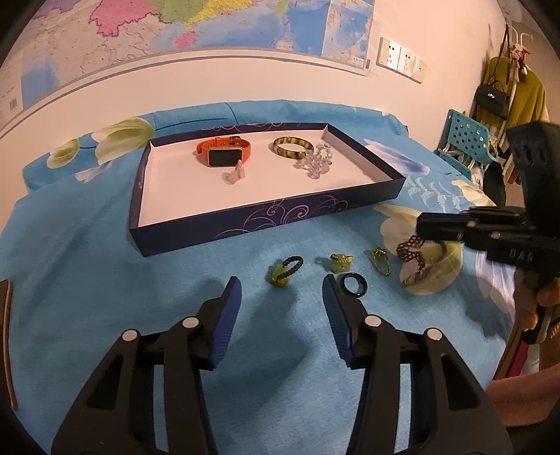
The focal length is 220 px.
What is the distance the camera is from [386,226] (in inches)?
8.30

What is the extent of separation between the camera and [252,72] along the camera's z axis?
33.0 centimetres

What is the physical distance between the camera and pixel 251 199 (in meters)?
0.215

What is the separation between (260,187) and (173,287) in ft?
0.457

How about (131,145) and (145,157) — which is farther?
(131,145)

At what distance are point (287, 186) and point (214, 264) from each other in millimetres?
125

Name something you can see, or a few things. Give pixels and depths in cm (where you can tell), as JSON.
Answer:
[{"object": "black ring", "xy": [354, 285]}, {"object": "clear bead bracelet", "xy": [317, 163]}, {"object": "green-gold ring", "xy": [340, 261]}, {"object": "green pendant", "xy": [281, 270], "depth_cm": 15.3}, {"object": "orange watch", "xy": [224, 152], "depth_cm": 24.2}, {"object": "green-brown bangle", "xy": [293, 148]}]

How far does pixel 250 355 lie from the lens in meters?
0.113

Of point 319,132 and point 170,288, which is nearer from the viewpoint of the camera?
point 170,288

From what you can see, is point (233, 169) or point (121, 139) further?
point (121, 139)

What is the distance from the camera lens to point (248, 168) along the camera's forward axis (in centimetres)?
25.9

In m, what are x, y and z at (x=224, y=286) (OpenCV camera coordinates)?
(-0.040, 0.043, 0.144)

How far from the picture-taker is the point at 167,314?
121mm

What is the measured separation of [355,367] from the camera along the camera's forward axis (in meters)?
0.064

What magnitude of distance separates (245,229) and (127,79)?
1.134 ft

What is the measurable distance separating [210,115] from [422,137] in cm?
81.8

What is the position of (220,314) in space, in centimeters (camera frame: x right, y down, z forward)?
(-2.6, 3.7, 8.3)

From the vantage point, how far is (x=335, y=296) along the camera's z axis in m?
0.096
